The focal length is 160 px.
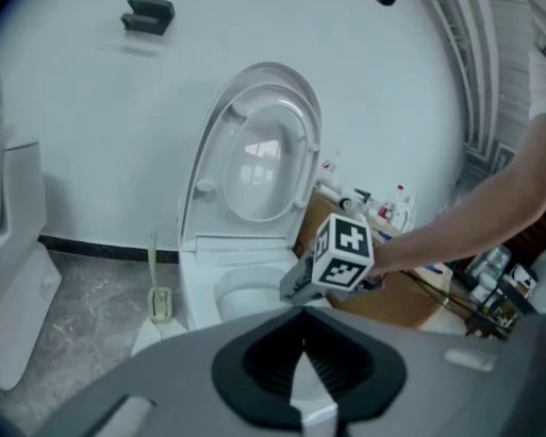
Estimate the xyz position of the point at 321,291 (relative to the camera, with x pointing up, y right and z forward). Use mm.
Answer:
(-123, 80, 241)

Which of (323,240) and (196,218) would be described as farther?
(196,218)

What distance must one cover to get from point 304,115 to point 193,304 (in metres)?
0.557

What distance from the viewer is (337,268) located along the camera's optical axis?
0.614 ft

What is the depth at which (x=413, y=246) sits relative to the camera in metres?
0.182

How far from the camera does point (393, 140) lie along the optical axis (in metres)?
0.975

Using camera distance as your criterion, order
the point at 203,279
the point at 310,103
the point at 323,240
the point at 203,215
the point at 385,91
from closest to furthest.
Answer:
1. the point at 323,240
2. the point at 203,279
3. the point at 203,215
4. the point at 310,103
5. the point at 385,91

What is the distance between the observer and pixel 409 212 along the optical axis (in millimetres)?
1038

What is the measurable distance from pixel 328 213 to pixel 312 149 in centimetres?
22.2

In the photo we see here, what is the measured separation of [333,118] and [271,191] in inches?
23.53

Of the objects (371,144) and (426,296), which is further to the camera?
(371,144)

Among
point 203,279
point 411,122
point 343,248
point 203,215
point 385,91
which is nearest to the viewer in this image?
point 343,248

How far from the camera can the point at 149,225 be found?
2.291ft

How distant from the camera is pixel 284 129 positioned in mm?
474

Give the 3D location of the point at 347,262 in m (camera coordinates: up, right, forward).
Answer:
(-0.054, 0.091, 0.179)

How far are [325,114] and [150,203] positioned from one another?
941 mm

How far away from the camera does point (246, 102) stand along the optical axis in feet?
1.105

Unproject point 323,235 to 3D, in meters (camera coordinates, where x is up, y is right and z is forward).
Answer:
(-0.025, 0.073, 0.224)

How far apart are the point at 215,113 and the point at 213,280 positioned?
39.2cm

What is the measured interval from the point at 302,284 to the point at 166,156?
2.306 ft

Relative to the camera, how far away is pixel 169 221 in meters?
0.732

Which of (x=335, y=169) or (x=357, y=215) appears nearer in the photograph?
(x=357, y=215)

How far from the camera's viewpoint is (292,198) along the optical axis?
1.707 ft
